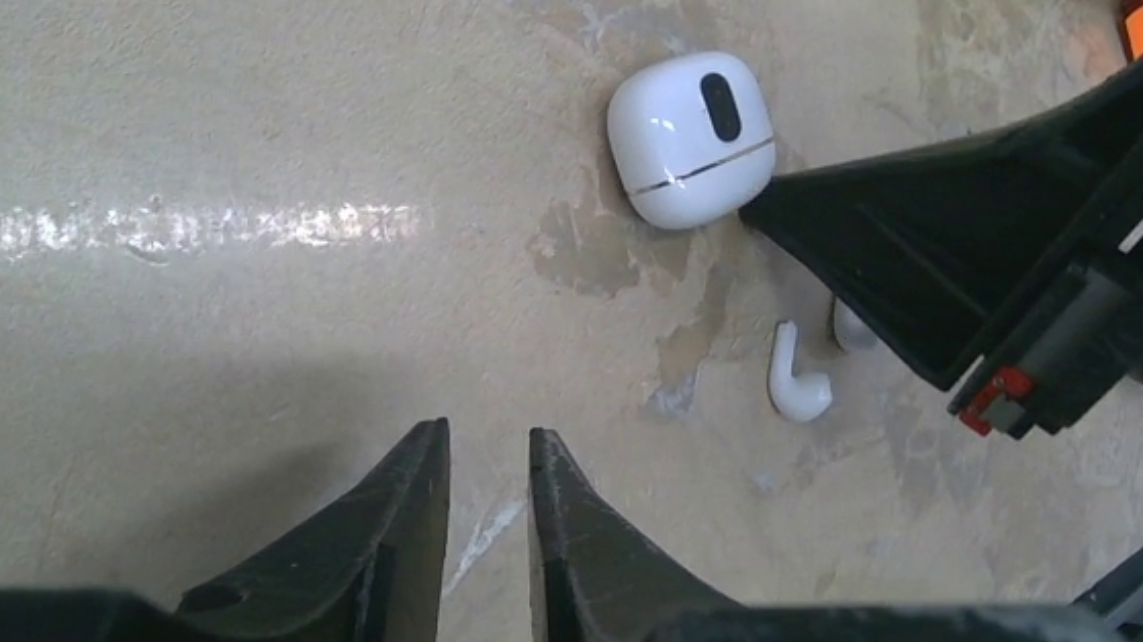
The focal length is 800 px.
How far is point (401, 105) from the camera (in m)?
0.182
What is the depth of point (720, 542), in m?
0.238
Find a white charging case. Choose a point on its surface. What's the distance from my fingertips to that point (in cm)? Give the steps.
Where the fingertips would meet: pixel (486, 445), depth ≈ 14.8 cm
White charging case: pixel (692, 144), depth ≈ 20.6 cm
Forward = object depth - fingertip depth = 20.6 - 14.8 = 5.8 cm
Right of the fingertips ≈ 5.0 cm
Down from the fingertips ≈ -6.8 cm
Distance = √(forward² + right² + down²) = √(5.8² + 5.0² + (-6.8)²) = 10.2 cm
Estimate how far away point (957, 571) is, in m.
0.321
